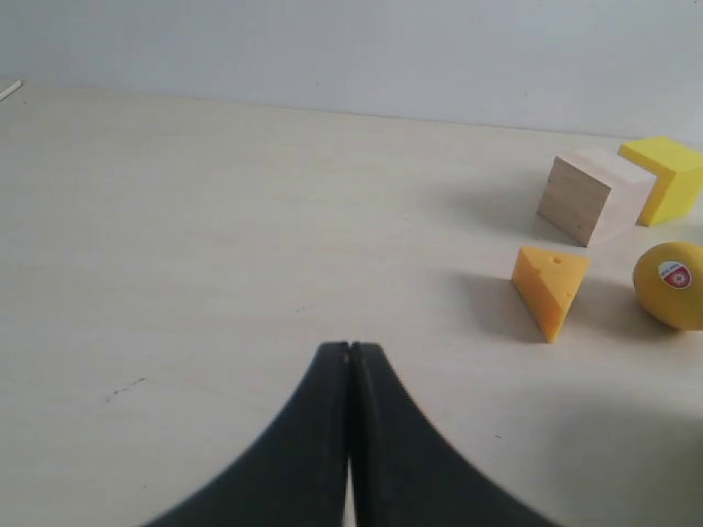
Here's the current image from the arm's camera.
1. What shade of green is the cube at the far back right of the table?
It's yellow, not green.
2. Is the cheese wedge at pixel (548, 288) more than 0.5 meters from where the picture was taken? Answer yes or no.
No.
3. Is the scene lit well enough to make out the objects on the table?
Yes, soft light makes the objects on the table easy to make out.
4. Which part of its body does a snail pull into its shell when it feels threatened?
A snail pulls its soft body, including its head and foot, into its shell.
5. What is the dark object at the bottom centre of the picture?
The gripper's dark pointed fingers
6. What's the range from the camera to the surface at (337, 221)? I need it in meters. Number only.
0.466
7. For the surface at (419, 87) and the surface at (288, 447), how much farther from the camera is the first? I need it in meters. Number only.
0.577
